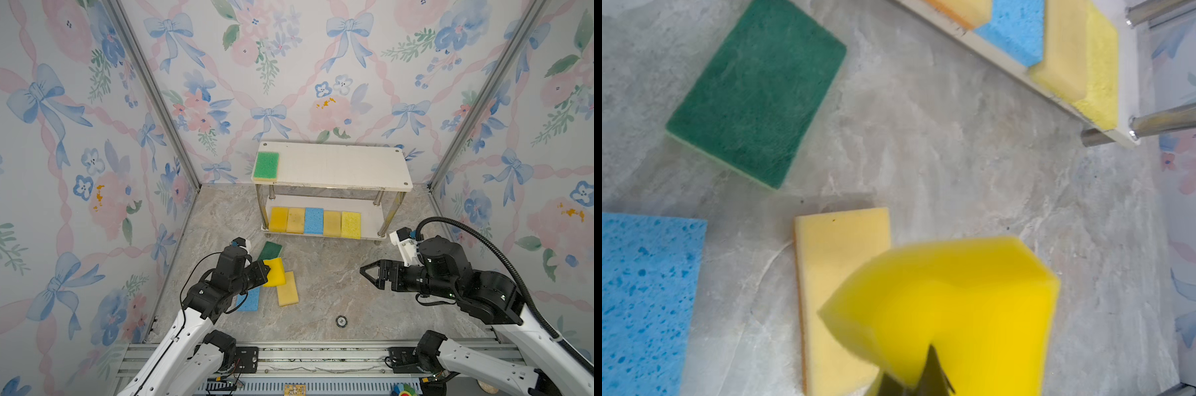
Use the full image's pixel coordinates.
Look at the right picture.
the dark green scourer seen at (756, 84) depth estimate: 21.7 cm
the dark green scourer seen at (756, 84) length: 11.4 cm
